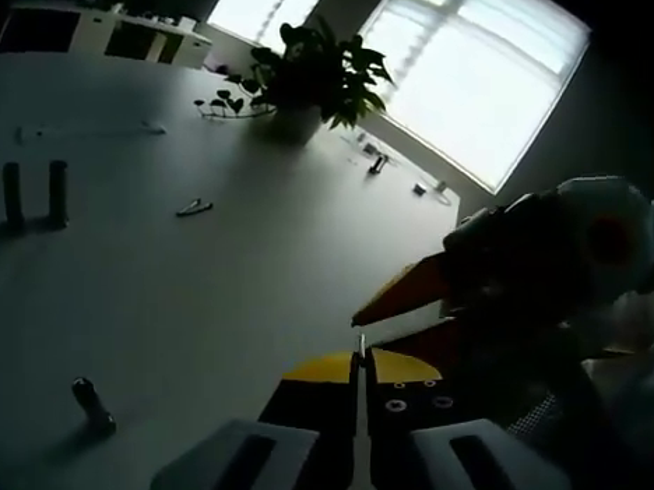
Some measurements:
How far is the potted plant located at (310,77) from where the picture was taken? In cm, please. ~68.8 centimetres
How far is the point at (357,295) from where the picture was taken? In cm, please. ~39.5 centimetres
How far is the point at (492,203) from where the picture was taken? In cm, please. ~201.8 centimetres
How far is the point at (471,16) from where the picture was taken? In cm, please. ~166.5 centimetres
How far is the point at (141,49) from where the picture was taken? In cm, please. ~246.1 centimetres
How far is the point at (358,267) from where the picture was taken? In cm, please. ~45.6 centimetres
